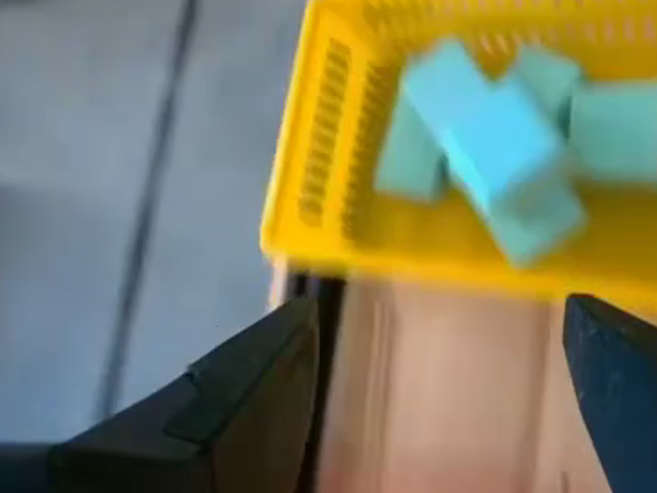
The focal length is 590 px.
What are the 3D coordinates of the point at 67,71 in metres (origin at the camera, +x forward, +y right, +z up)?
(2.240, -0.953, 0.648)

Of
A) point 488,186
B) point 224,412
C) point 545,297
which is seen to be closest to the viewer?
point 224,412

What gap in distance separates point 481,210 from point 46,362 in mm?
2017

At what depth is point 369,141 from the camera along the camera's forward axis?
0.261 m

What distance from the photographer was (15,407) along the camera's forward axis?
6.597ft

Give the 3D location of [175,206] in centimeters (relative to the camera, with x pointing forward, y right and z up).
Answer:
(171.0, -42.5, 11.4)

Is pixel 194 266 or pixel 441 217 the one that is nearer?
pixel 441 217

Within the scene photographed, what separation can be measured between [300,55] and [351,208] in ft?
0.222

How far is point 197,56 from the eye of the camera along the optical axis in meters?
1.789

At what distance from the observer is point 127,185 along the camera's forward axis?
6.159ft

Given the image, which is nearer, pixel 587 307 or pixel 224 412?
pixel 224 412

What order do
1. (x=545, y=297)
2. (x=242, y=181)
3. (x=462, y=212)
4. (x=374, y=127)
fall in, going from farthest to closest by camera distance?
(x=242, y=181) > (x=374, y=127) > (x=462, y=212) > (x=545, y=297)

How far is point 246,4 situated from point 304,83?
161.1 cm

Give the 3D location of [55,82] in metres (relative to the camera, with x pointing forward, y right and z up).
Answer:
(2.273, -1.011, 0.615)

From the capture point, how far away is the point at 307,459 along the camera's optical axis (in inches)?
10.39

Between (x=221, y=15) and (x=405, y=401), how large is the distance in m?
1.730

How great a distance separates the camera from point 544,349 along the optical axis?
0.214 m

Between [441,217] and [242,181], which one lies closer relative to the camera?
[441,217]

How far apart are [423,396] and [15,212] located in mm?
2324

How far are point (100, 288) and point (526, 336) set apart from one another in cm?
180.9

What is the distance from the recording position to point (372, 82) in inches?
10.41

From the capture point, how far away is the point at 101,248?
1.891 meters

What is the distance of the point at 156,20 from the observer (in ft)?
6.448
